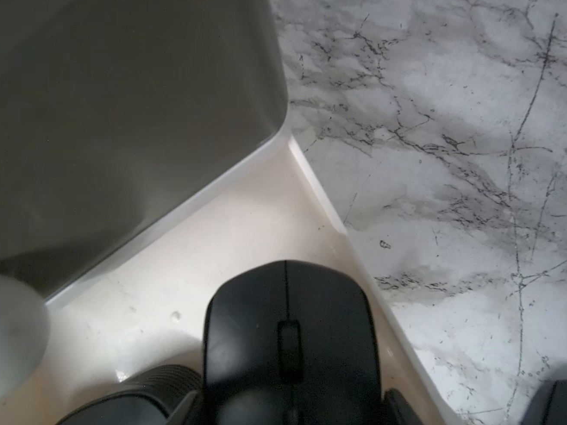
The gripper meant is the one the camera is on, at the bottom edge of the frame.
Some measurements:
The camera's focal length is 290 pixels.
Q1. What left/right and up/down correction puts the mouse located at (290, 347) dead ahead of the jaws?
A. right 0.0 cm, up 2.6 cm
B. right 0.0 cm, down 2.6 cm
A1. A.

